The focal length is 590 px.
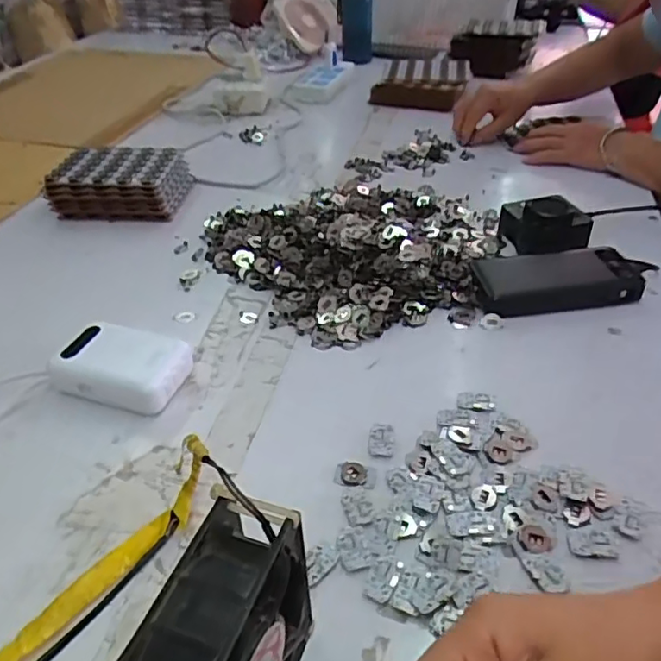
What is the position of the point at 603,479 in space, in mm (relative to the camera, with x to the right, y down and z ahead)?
(191, 104, 410)

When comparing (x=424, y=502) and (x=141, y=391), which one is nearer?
(x=424, y=502)

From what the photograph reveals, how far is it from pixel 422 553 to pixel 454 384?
15.9 cm

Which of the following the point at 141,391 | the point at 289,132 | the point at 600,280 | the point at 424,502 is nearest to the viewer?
the point at 424,502

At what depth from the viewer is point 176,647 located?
22.8 centimetres

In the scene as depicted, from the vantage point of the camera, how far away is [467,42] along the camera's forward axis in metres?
1.171

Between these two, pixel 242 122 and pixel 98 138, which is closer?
pixel 242 122

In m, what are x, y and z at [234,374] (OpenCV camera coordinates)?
(-0.084, 0.039, 0.513)

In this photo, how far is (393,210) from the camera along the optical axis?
0.721 m

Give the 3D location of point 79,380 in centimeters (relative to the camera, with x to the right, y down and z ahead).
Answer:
(-20.6, 4.1, 48.0)

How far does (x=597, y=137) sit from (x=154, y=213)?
65.3 cm

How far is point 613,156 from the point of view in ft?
2.604

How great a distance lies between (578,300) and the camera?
0.562 metres

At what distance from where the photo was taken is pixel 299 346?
0.539 m

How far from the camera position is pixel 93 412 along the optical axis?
0.480 metres

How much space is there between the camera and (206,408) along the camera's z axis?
0.482 metres

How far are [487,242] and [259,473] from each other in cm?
38.0

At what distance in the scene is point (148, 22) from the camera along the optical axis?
1.581 m

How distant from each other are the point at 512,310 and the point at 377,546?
0.918ft

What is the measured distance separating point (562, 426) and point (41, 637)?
0.379 meters

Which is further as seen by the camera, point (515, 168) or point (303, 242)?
point (515, 168)

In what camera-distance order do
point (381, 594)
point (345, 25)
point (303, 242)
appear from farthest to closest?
point (345, 25) → point (303, 242) → point (381, 594)

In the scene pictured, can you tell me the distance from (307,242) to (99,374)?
0.258 metres
